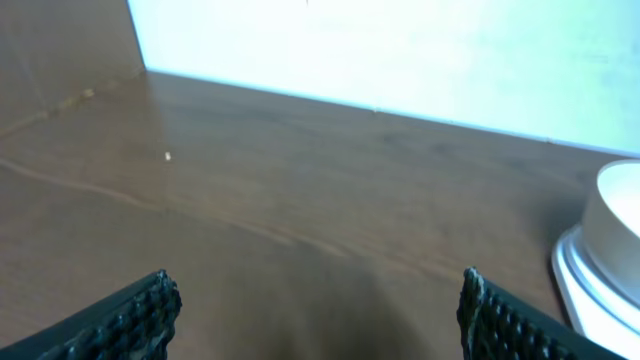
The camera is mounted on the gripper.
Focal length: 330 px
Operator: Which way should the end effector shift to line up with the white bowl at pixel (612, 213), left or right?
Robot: Right
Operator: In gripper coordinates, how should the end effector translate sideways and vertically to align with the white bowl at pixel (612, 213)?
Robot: 224 mm right; 60 mm down
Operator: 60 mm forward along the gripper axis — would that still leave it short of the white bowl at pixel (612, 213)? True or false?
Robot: True
